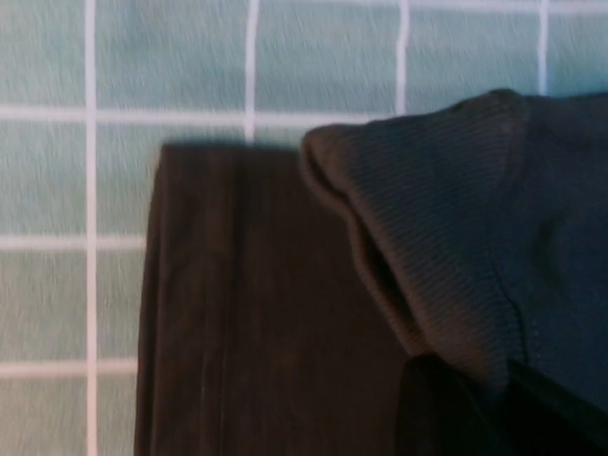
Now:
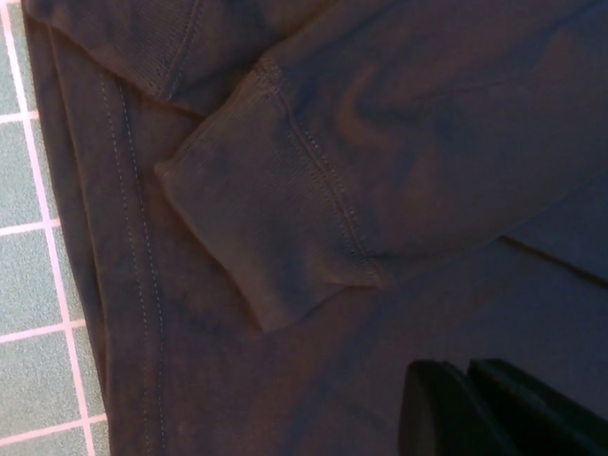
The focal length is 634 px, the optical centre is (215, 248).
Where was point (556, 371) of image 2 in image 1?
out of view
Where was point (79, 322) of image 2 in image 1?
out of view
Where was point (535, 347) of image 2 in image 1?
out of view
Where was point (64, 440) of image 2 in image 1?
out of view
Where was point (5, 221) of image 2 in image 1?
out of view
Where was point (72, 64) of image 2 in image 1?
out of view
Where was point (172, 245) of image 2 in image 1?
out of view
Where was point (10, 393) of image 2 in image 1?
out of view
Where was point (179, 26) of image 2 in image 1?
out of view
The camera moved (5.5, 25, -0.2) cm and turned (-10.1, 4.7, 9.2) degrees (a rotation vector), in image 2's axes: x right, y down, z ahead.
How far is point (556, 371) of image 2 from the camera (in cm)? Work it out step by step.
Same point in image 1: out of view, so can't triangulate
Depth ~ 29.0 cm
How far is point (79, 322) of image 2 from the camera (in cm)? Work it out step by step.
Same point in image 1: out of view, so can't triangulate
Depth ~ 24.3 cm
